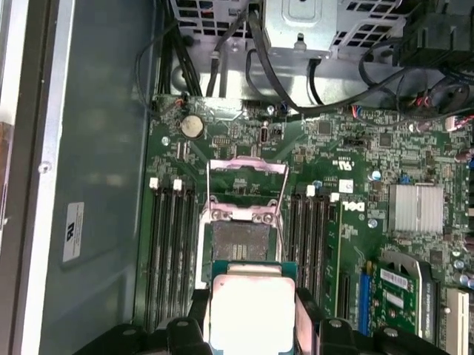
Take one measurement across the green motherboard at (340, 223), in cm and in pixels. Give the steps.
Physical size ≈ 29.8 cm
Edges: (142, 211), (465, 231)
Size in pixels = sqrt((465 - 142)^2 + (231 - 211)^2) = 324 px
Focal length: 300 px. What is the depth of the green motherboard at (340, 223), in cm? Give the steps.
Distance = focal length * physical size / size in pixels = 300 * 29.8 / 324 = 27.6 cm
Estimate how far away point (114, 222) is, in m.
0.209
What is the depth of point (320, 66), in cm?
29.1
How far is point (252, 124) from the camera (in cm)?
27.3
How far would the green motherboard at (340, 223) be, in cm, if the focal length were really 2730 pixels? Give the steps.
Distance = focal length * physical size / size in pixels = 2730 * 29.8 / 324 = 251.1 cm
